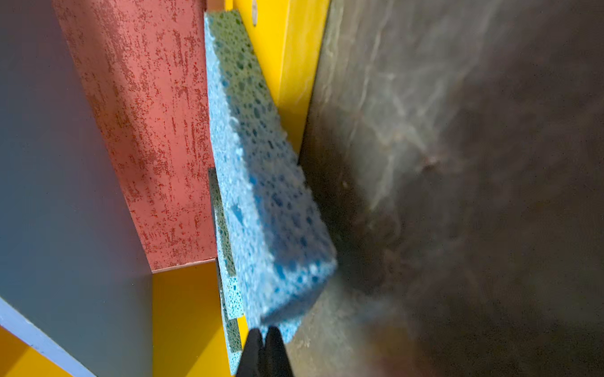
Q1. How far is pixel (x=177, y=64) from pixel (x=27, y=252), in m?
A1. That's roughly 0.353 m.

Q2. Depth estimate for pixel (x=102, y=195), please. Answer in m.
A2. Maybe 0.269 m.

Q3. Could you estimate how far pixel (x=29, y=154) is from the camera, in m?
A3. The depth is 0.150 m.

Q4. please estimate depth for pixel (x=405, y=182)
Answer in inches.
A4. Approximately 2.6 in.

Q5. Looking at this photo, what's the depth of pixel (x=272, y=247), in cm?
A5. It's roughly 7.2 cm from the lens.

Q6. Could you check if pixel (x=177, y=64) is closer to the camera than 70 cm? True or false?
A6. True

